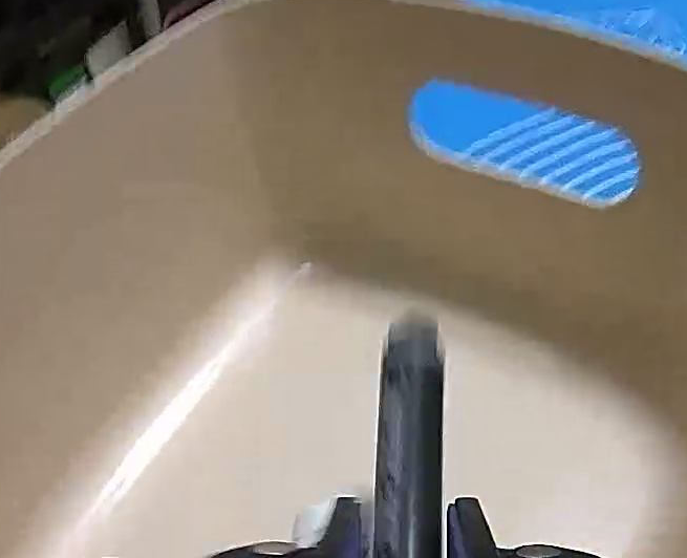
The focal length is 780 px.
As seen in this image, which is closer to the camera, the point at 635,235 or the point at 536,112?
the point at 635,235

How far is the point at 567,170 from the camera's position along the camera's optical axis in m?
0.36

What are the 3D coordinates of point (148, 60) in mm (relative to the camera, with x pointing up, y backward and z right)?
(68, -233, -61)

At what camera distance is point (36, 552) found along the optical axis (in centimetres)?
23.8

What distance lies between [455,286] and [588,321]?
5.4 centimetres

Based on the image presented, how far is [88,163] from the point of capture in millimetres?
228

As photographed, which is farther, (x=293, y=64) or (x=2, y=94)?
(x=2, y=94)

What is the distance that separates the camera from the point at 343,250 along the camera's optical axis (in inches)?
12.45

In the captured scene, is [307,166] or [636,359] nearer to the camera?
[636,359]

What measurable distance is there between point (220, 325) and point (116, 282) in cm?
5.9

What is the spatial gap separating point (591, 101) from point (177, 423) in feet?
0.59

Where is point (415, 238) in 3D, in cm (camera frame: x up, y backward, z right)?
(1.6, -30.0, 2.8)

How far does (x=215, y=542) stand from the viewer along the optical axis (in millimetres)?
246

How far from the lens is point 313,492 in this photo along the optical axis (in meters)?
0.26

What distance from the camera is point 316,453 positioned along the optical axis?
0.27m

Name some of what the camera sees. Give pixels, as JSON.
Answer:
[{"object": "black marker", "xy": [408, 438]}]

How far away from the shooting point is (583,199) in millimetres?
254
